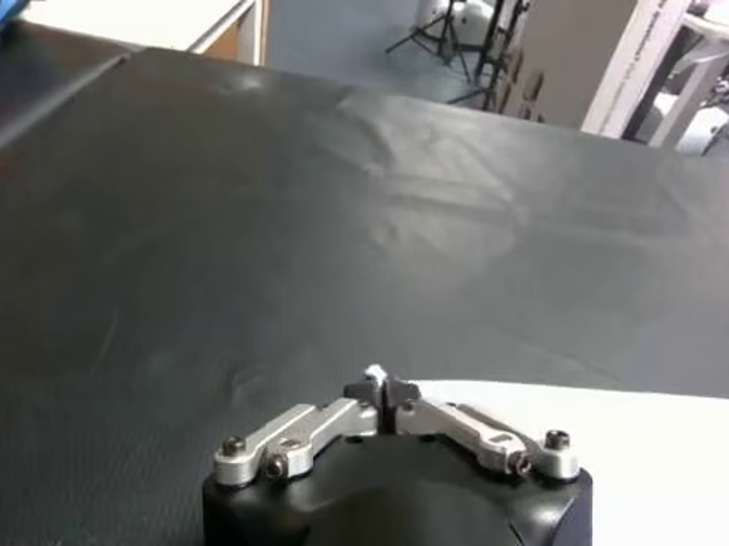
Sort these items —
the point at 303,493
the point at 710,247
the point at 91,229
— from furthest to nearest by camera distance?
the point at 710,247
the point at 91,229
the point at 303,493

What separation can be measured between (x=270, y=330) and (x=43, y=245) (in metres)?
0.136

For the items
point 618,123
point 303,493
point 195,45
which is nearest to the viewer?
point 303,493

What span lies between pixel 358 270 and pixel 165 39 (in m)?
0.413

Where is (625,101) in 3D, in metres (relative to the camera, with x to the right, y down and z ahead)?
(0.622, -0.408, 1.158)

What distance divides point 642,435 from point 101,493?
0.236 m

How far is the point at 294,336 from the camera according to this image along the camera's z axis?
246mm

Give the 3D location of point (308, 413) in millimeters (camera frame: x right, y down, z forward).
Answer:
(-23, 57, 199)

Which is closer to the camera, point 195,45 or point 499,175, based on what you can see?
point 499,175

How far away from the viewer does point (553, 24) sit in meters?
1.432

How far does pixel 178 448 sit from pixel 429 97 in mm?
2676

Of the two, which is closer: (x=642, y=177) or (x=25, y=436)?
(x=25, y=436)

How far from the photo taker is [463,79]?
2.945 meters

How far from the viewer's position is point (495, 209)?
36.8cm

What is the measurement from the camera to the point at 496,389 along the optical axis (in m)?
0.241

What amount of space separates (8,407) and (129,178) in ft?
0.569

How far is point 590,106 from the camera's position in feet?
3.843

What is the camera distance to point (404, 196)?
36.1 centimetres

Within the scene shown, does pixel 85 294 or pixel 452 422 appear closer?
pixel 452 422

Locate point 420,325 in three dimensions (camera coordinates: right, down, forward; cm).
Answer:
(3.1, 2.9, 26.7)

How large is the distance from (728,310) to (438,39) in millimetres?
3214

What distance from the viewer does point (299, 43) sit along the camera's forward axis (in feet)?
9.681

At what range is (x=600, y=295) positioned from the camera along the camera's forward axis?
0.314 metres
